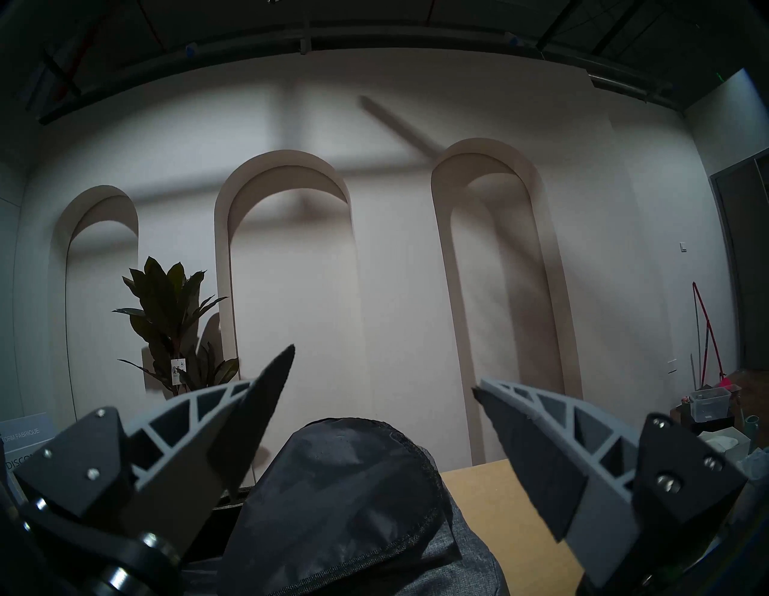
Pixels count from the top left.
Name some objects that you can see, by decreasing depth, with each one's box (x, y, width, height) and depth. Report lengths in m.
white sign: [171, 358, 15, 27]; 1.330 m
green potted plant: [113, 257, 126, 139]; 1.293 m
black backpack: [183, 418, 326, 178]; 0.225 m

